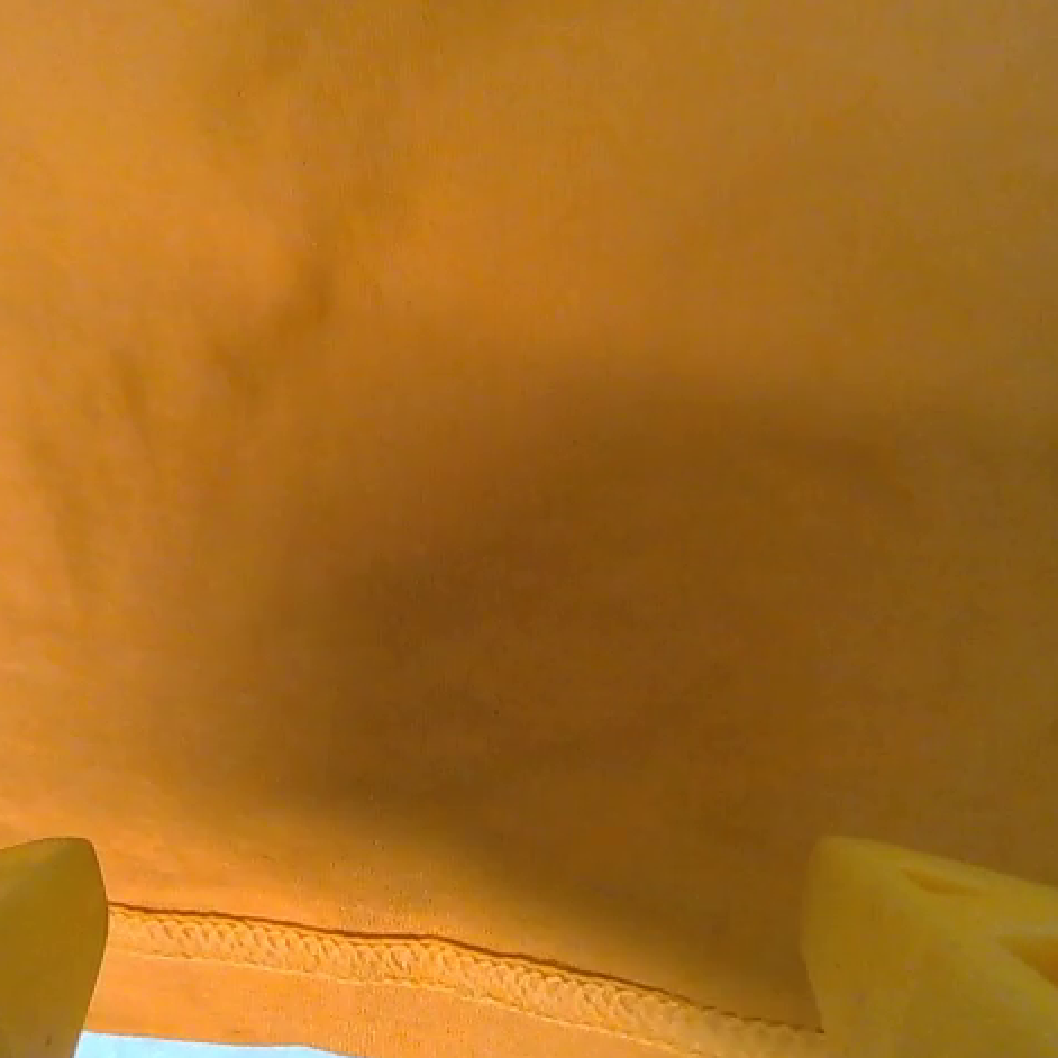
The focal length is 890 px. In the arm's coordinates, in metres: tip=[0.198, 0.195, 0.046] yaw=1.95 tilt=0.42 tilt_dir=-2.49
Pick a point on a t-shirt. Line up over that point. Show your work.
T-shirt: at (459, 477)
Where the gripper would land: (479, 779)
Offset right in the picture ≈ -0.003 m
Offset up in the picture ≈ 0.044 m
Picture right, in the arm's axes = (cos(yaw), sin(yaw)) = (cos(1.95), sin(1.95)) = (-0.370, 0.929)
Picture up, in the arm's axes = (-sin(yaw), cos(yaw)) = (-0.929, -0.370)
Move = offset right · picture right + offset up · picture up = -0.003 · (-0.370, 0.929) + 0.044 · (-0.929, -0.370) = (-0.040, -0.019) m
Target = tip + move = (0.198, 0.195) + (-0.040, -0.019) = (0.158, 0.176) m
Distance to move = √((-0.040)² + (-0.019)²) = 0.044 m
Lined up already (within 0.02 m)? 0.044 ≥ 0.02, so no
